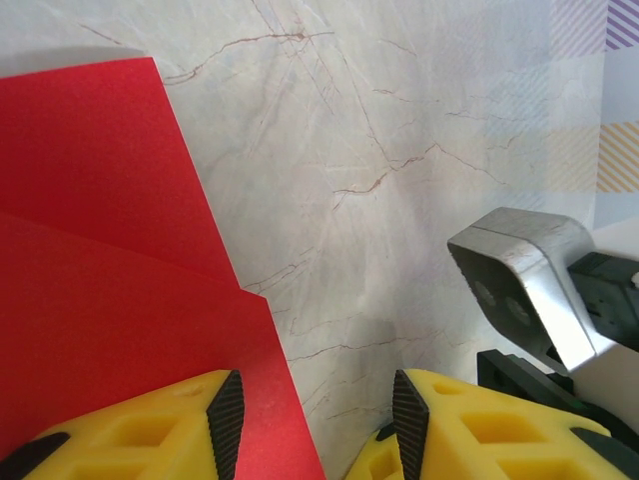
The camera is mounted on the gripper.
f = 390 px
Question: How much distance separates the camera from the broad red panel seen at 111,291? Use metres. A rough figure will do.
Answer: Maybe 0.07 metres.

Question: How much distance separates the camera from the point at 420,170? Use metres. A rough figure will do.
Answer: Maybe 0.16 metres.

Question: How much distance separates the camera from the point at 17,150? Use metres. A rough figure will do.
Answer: Maybe 0.06 metres.

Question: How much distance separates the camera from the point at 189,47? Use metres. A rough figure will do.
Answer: Maybe 0.08 metres.

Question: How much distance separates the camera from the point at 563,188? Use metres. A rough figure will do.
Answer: Maybe 0.34 metres.

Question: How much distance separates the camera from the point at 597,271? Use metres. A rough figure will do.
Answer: Maybe 0.10 metres.

